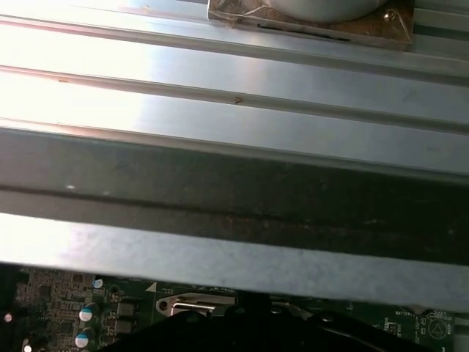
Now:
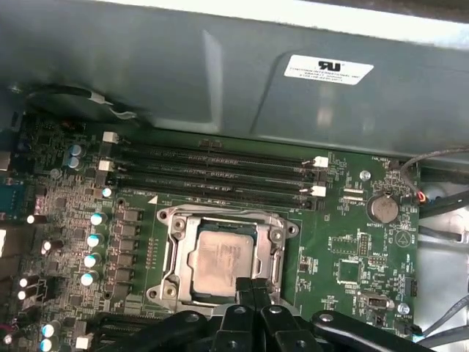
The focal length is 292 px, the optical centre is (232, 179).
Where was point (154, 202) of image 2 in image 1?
[153, 289]
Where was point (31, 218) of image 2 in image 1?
[8, 316]
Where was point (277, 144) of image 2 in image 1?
hidden
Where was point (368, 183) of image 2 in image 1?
hidden
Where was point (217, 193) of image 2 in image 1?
hidden
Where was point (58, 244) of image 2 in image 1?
[42, 341]
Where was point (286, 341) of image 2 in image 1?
on the gripper
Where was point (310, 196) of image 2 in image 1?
hidden
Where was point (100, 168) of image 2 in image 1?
hidden
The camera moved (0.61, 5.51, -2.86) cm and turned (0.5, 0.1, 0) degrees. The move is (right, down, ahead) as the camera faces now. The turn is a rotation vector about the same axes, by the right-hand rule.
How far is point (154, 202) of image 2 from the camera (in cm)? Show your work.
Match in image 1: (153, 289)
Lens distortion: small
With the camera's turn undone = (153, 289) rotated by (-0.5, -0.1, 0) degrees = (152, 292)
Shift in y = 292 - 202 = 90 px
Pixels from centre = 292 - 179 = 113 px
Depth = (focal length * move down - pixels from centre * move ahead) / shift = (292 * 5.51 - 113 * (-2.86)) / 90 = (1608.92 - (-323.18)) / 90 = 1932.1 / 90 = 21.5 cm
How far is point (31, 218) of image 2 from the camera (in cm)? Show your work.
Match in image 1: (8, 316)
Lens distortion: small
With the camera's turn undone = (8, 316) rotated by (-0.5, -0.1, 0) degrees = (6, 319)
Shift in y = 319 - 218 = 101 px
Pixels from centre = 319 - 179 = 140 px
Depth = (focal length * move down - pixels from centre * move ahead) / shift = (292 * 5.51 - 140 * (-2.86)) / 101 = (1608.92 - (-400.4)) / 101 = 2009.32 / 101 = 19.9 cm
